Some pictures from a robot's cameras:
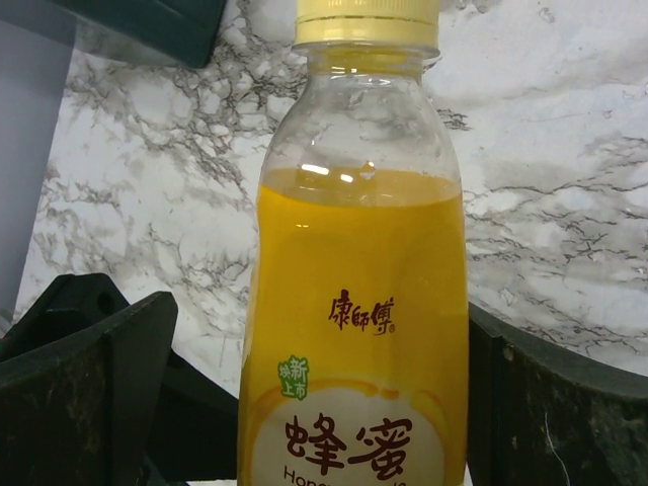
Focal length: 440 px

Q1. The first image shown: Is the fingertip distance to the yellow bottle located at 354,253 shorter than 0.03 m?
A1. No.

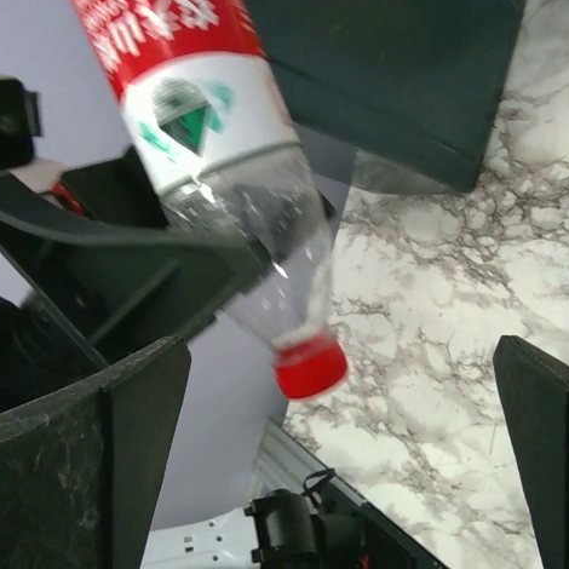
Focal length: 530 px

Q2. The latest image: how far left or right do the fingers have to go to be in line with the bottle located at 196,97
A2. Left: 0.051 m.

